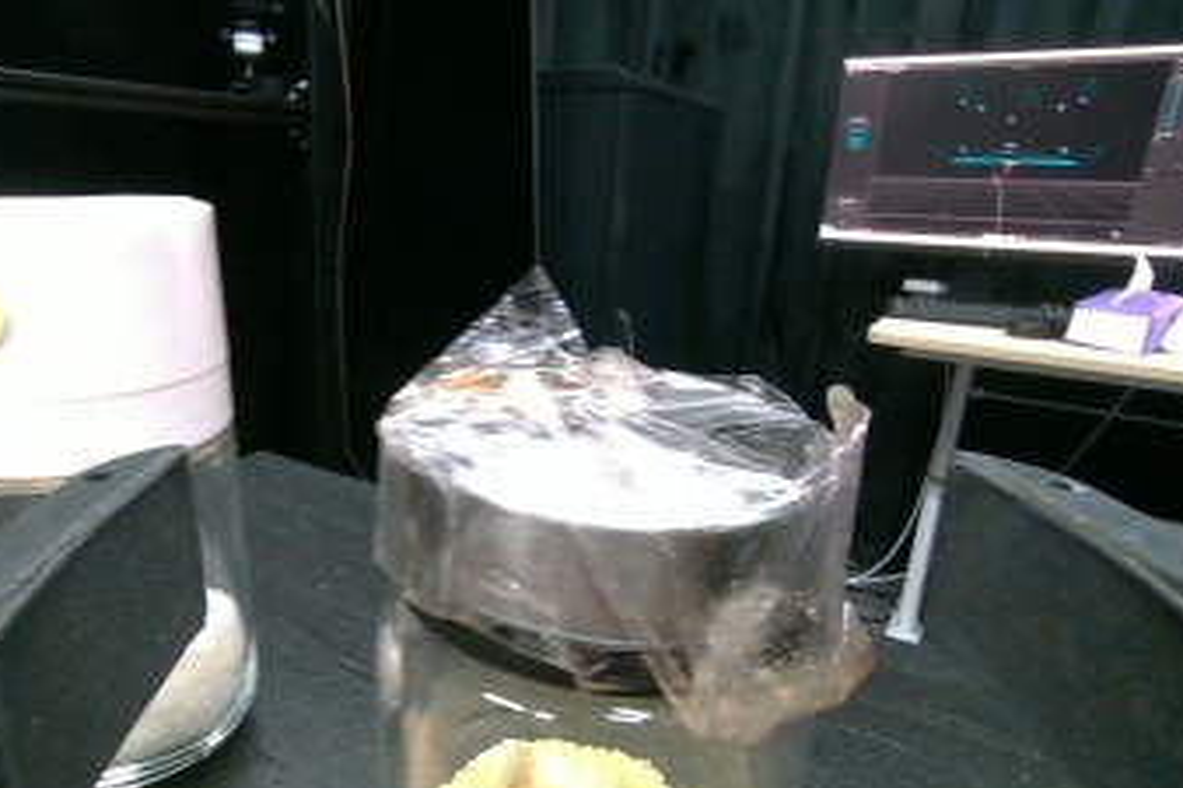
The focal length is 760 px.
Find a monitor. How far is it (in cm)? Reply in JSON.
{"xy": [1041, 148], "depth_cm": 136.4}
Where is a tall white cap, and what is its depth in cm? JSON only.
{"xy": [47, 323], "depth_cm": 13.1}
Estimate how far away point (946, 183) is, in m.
1.444
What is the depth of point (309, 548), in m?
0.288
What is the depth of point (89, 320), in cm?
13.4
